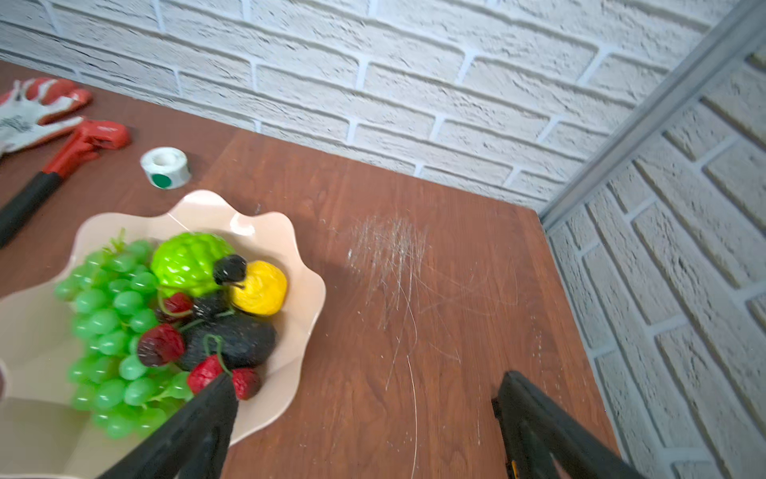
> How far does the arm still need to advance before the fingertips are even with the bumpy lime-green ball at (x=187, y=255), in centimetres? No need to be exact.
15 cm
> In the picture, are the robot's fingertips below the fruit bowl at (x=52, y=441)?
no
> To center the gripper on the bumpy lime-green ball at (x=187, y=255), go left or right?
left
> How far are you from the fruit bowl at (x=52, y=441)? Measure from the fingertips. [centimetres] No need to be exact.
25 cm
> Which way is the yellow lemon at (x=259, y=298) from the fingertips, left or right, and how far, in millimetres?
left: 101 mm
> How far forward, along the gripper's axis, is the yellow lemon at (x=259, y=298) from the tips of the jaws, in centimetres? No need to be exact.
14 cm
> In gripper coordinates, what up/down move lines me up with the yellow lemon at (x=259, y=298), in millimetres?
down: 79 mm
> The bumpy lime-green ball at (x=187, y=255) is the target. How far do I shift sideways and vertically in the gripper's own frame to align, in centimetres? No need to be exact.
left: 16 cm; down: 4 cm
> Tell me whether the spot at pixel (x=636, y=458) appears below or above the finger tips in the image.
below
